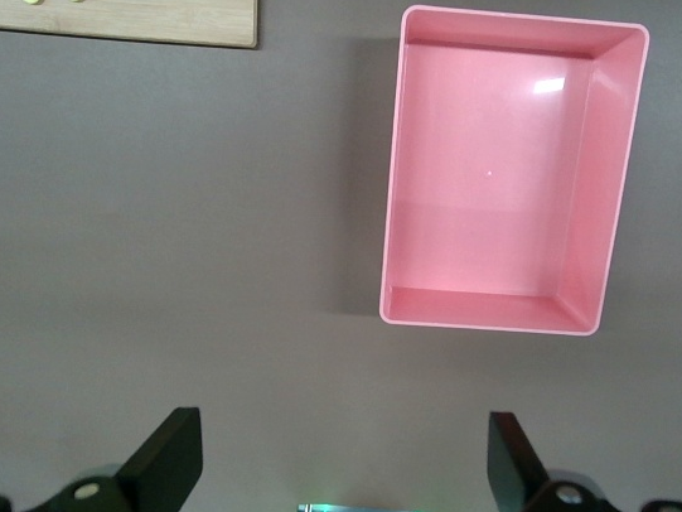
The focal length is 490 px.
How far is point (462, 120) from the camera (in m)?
0.570
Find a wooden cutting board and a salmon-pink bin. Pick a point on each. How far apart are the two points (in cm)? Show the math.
Wooden cutting board: at (124, 4), depth ≈ 53.0 cm
Salmon-pink bin: at (517, 105), depth ≈ 56.6 cm
Offset across the image ≈ 45.2 cm
Depth offset = 56.6 - 53.0 = 3.6 cm
Distance = √(offset across the image² + depth offset²) = √(45.2² + 3.6²) = 45.3 cm
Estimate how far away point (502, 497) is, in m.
0.129
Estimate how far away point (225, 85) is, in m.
0.557
